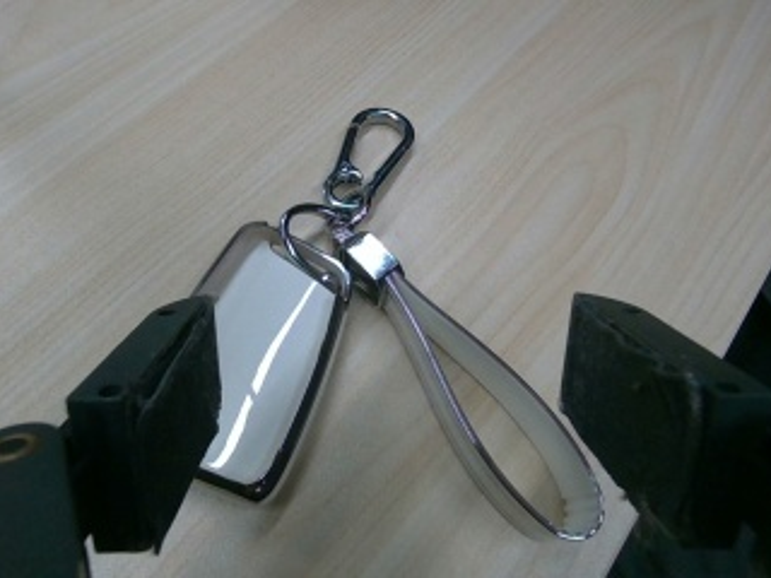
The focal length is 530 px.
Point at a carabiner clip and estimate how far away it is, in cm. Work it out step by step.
Location: (345, 177)
Edges: (342, 148), (387, 177)
Size in the image = √((387 − 342)² + (177 − 148)²) = 54 px
Real size ≈ 1.8 cm
Depth = focal length × real size / size in the image = 530 × 1.8 / 54 = 17.7 cm
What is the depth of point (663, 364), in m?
0.072
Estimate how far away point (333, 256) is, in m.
0.147
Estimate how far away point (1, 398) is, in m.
0.133
